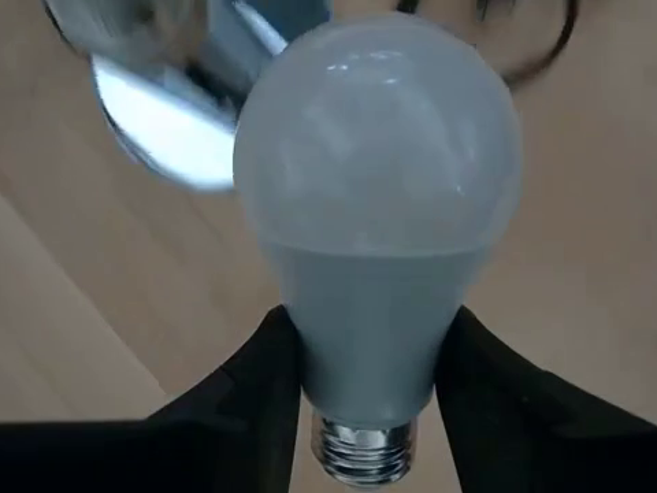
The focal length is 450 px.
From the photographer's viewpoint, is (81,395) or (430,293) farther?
(81,395)

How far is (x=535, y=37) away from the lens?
0.167 meters

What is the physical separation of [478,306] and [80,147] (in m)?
0.184

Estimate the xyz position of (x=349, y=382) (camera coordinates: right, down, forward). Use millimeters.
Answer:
(4, 28, 92)

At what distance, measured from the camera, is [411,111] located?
0.241 feet

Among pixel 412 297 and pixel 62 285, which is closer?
pixel 412 297

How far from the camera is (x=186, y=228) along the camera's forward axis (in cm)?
19.2

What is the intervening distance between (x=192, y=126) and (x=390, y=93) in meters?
0.112

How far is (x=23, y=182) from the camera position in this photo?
200mm

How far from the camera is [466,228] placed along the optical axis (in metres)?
0.078

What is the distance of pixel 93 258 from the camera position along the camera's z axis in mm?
199

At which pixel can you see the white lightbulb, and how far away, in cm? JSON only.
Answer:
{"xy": [378, 180], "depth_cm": 7.5}

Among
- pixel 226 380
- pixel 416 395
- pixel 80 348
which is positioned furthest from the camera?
pixel 80 348

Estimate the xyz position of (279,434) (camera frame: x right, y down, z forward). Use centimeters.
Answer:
(-0.8, 3.2, 7.5)

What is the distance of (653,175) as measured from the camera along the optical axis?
0.545ft

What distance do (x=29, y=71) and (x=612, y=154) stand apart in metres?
0.245

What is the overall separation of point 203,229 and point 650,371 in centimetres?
18.9

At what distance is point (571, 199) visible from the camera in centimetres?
17.0
